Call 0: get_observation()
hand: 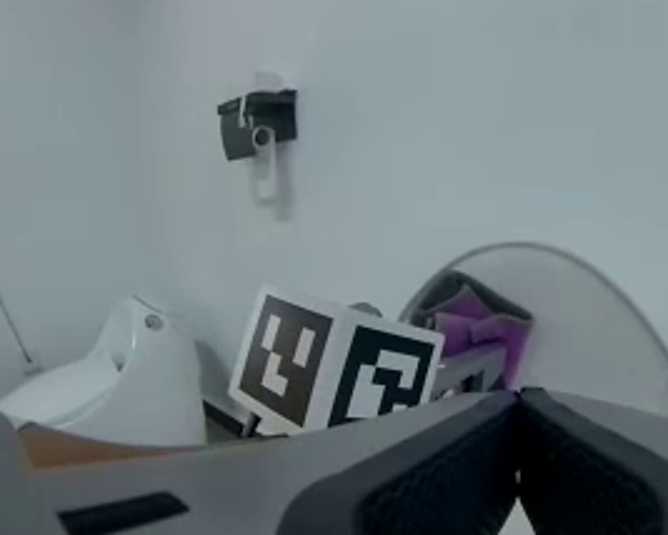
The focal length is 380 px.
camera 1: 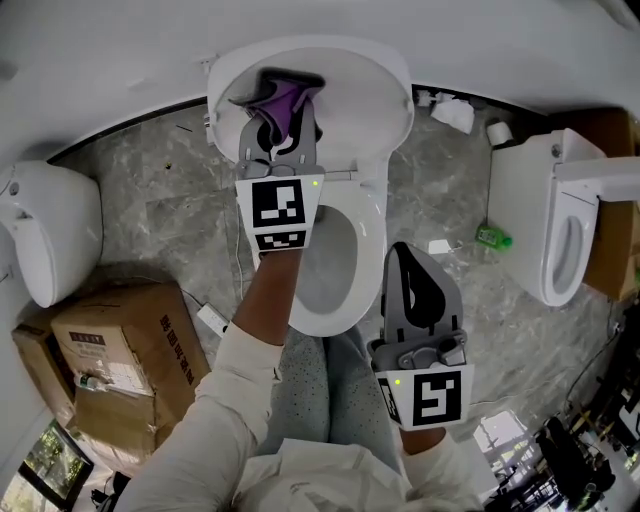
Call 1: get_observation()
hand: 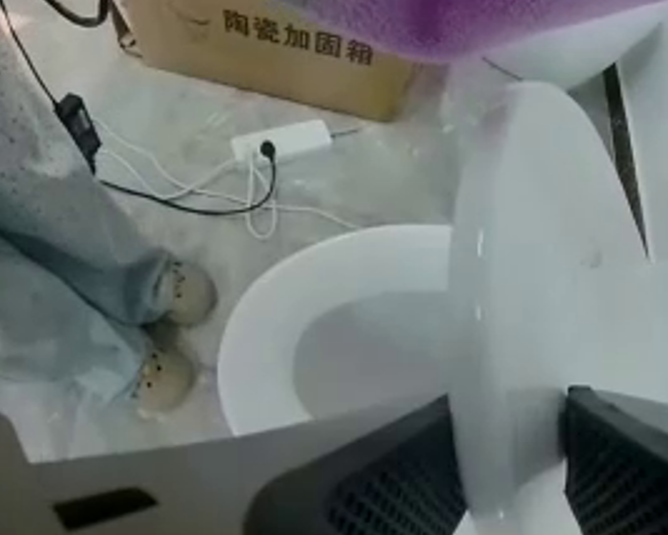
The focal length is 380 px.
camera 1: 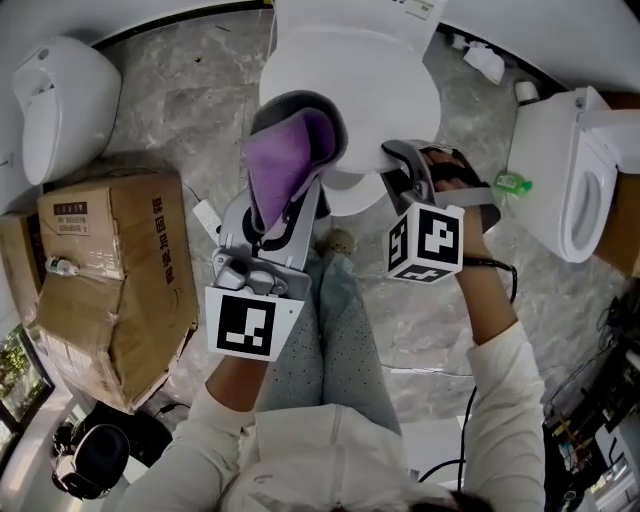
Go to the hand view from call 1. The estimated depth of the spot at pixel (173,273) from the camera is 78.3 cm.
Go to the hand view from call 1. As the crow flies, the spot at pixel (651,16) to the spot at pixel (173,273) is 138.9 cm.
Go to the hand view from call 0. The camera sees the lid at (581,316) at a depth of 25.2 cm.
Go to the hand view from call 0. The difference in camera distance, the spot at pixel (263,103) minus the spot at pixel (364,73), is 12.7 cm.
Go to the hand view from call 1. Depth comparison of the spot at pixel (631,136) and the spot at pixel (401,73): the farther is the spot at pixel (631,136).
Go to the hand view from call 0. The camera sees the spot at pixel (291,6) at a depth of 81.1 cm.
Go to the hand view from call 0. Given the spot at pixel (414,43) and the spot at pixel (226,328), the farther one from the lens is the spot at pixel (226,328).
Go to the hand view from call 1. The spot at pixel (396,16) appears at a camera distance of 9.4 cm.
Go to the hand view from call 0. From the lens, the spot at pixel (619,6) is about 33.2 cm away.
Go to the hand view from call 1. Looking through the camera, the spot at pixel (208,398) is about 74.8 cm away.
